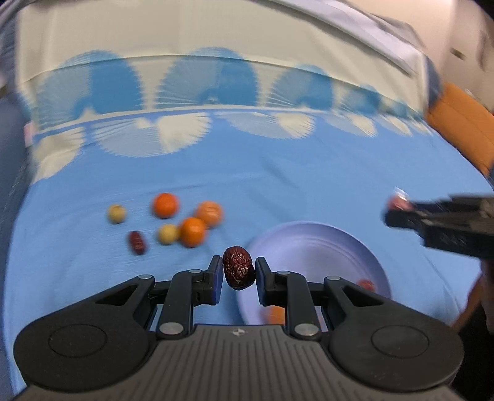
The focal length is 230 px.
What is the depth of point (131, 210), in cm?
31.6
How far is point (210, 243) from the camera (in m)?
0.300
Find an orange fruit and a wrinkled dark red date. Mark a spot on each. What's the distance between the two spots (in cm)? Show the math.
Orange fruit: at (165, 205), depth ≈ 30.9 cm
Wrinkled dark red date: at (239, 270), depth ≈ 14.8 cm
Difference across the image ≈ 11.2 cm
Depth difference = 30.9 - 14.8 = 16.1 cm
Distance = √(difference across the image² + depth difference²) = √(11.2² + 16.1²) = 19.6 cm
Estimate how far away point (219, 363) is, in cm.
4.7
